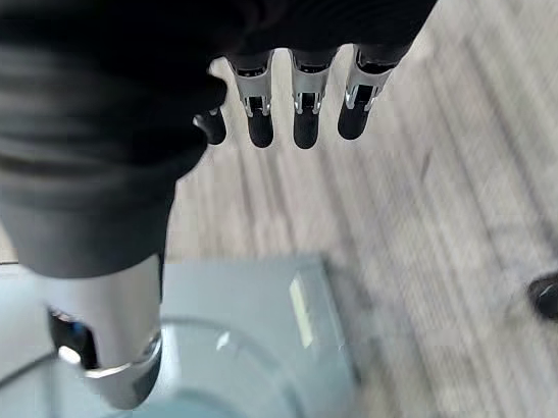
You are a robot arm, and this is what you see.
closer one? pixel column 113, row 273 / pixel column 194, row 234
pixel column 113, row 273

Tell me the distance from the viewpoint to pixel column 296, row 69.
around 13.9 cm

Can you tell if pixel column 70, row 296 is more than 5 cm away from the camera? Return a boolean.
true

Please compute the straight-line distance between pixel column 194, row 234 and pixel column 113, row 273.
around 77.4 cm

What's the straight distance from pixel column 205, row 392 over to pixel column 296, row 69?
around 31.3 cm

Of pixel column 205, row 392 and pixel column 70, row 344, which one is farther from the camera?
pixel column 205, row 392

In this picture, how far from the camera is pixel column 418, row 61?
around 55.2 cm

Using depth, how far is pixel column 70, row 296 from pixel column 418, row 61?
around 62.0 cm

